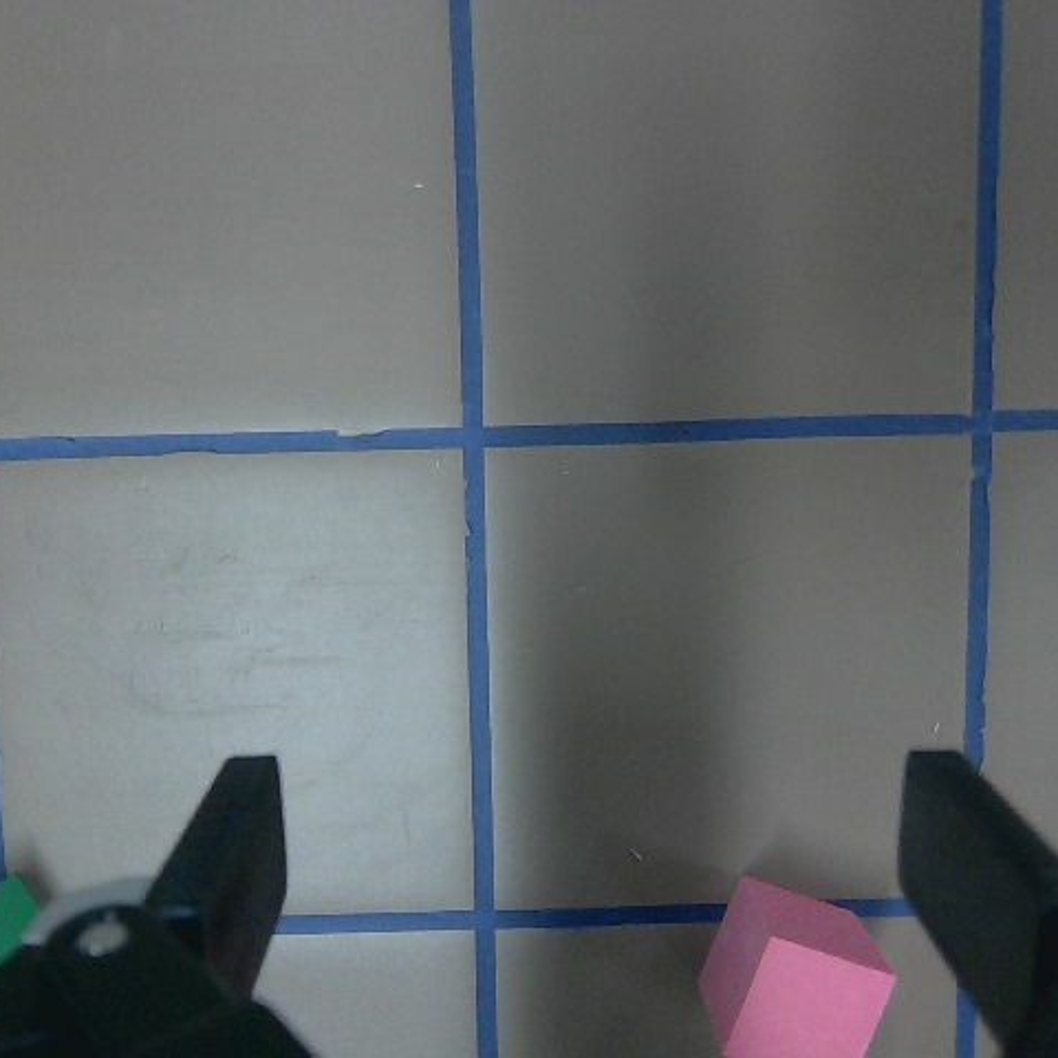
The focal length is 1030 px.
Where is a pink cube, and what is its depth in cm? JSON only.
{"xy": [794, 981], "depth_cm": 44.3}
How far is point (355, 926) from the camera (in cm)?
50.4
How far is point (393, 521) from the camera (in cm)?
48.3
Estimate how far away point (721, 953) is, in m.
0.486
